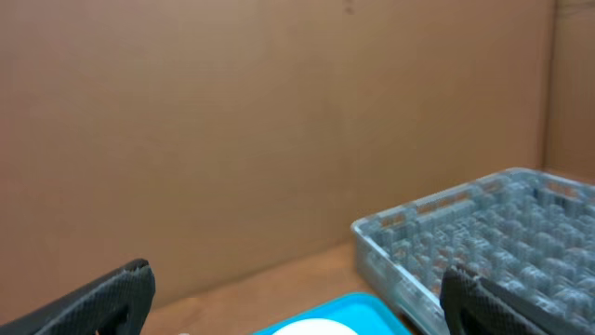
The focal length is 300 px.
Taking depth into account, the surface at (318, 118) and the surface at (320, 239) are 0.301 m apart.
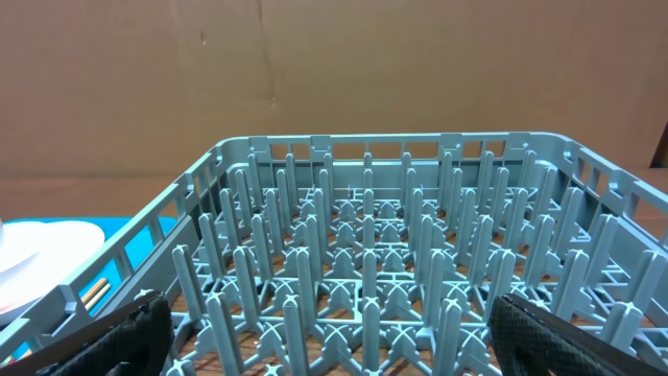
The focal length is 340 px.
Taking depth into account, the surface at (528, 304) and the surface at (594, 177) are 0.396 m apart.
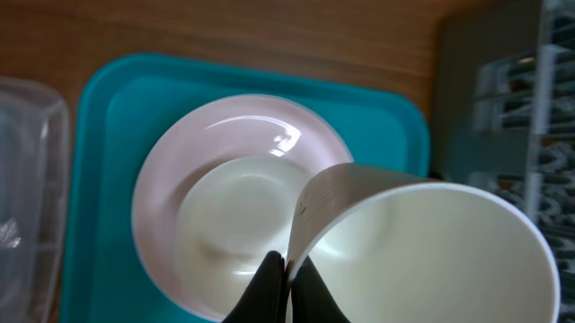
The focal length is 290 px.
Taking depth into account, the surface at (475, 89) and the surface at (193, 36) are 0.252 m apart.
